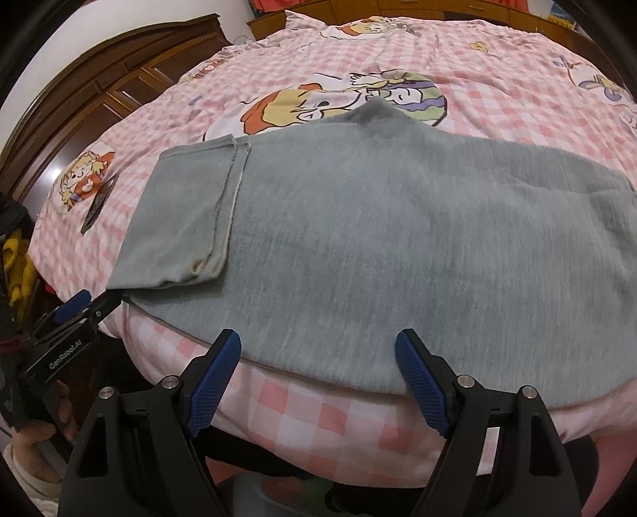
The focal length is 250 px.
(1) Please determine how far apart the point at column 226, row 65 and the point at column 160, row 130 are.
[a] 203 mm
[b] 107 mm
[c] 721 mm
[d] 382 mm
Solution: [d] 382 mm
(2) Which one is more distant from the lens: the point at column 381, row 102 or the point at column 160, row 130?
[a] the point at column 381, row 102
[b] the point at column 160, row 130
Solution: [b] the point at column 160, row 130
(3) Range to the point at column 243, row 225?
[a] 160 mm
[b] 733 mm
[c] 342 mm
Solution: [a] 160 mm
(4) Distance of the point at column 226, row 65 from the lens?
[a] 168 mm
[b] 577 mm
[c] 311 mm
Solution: [b] 577 mm
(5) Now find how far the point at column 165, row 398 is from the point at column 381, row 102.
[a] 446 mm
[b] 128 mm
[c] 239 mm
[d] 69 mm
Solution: [c] 239 mm
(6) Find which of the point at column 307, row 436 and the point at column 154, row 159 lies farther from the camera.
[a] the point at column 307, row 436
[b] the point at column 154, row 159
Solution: [b] the point at column 154, row 159
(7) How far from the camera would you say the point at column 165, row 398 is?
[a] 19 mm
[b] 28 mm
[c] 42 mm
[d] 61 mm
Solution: [d] 61 mm
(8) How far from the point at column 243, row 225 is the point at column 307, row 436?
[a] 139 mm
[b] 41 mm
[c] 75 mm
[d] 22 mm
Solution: [a] 139 mm
